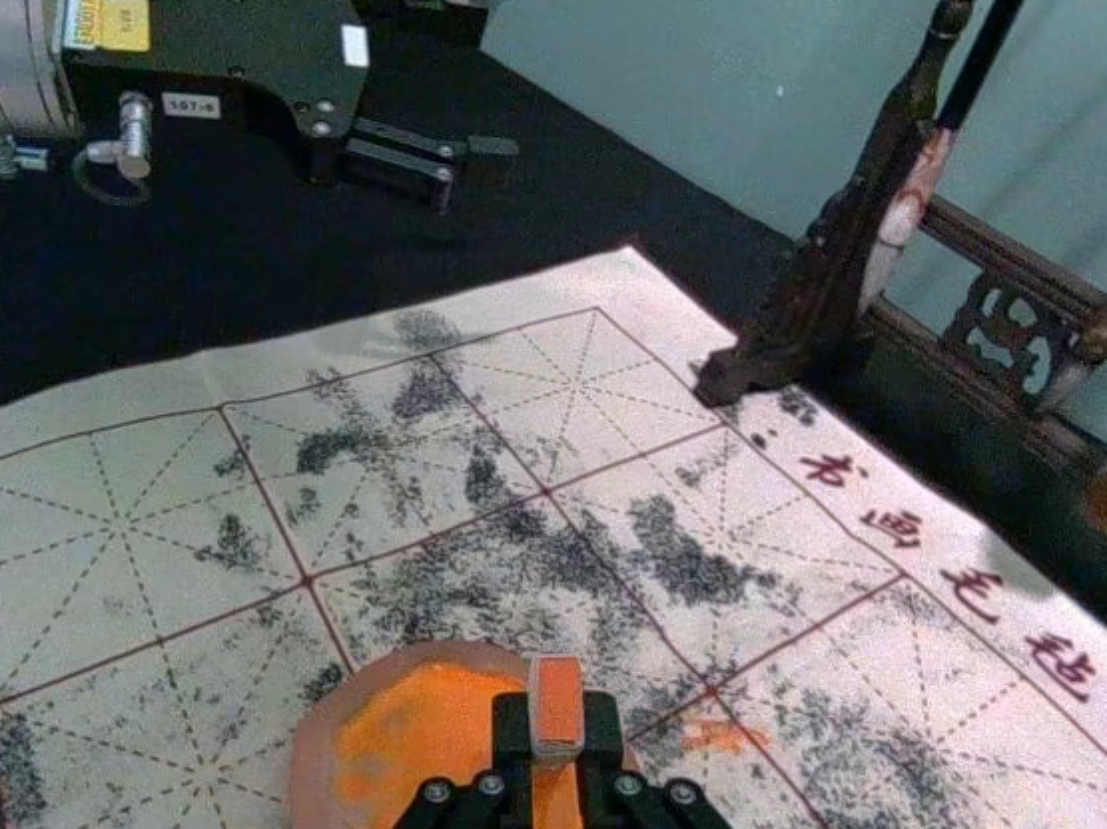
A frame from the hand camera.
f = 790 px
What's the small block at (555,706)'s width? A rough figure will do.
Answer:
10 millimetres
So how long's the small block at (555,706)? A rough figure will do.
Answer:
19 millimetres
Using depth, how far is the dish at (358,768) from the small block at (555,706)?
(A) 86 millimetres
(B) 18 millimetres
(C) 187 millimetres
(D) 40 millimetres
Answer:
(A)
